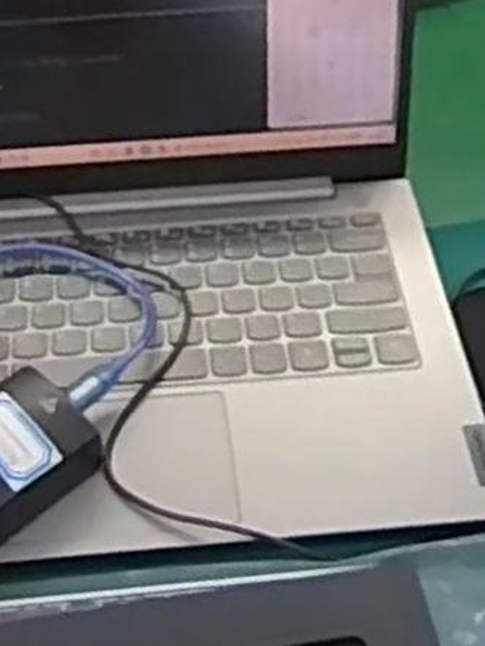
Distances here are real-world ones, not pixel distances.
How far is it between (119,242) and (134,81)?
0.084 meters

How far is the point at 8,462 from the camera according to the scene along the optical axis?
1.465 feet

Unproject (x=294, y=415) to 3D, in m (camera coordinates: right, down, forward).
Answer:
(0.024, 0.043, 0.498)

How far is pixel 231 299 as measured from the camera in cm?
54.1

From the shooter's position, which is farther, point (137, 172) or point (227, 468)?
point (137, 172)

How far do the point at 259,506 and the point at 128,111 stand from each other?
0.756 ft

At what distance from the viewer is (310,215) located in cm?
58.2

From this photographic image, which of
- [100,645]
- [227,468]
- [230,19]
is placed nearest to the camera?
[100,645]

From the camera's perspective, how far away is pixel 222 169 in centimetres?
59.4

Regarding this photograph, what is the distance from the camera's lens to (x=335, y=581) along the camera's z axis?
17.33 inches

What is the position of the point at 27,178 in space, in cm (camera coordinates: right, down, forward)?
(-11.8, -7.9, 58.2)

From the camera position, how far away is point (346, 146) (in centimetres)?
60.0

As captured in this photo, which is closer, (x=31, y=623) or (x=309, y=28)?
(x=31, y=623)

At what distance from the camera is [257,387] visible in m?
0.508

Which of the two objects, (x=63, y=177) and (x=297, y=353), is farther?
(x=63, y=177)

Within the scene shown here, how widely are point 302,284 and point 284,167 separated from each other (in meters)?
0.083

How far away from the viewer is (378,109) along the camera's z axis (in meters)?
0.586

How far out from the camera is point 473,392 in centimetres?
51.1

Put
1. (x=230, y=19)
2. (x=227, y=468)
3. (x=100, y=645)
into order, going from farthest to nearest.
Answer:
(x=230, y=19), (x=227, y=468), (x=100, y=645)

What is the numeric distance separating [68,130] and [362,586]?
0.944 ft

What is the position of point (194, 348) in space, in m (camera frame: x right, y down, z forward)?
(-0.024, 0.012, 0.521)

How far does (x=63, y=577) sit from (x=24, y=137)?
243 mm

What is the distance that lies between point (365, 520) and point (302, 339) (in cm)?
10.3
